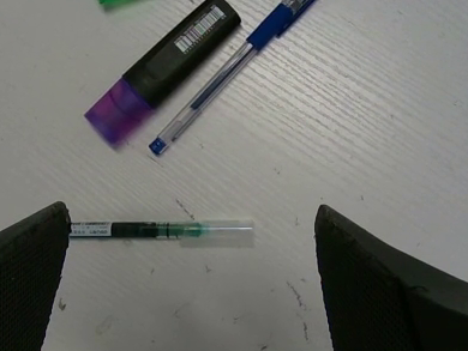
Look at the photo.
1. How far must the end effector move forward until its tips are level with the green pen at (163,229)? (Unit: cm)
6.1
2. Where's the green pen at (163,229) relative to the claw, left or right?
left
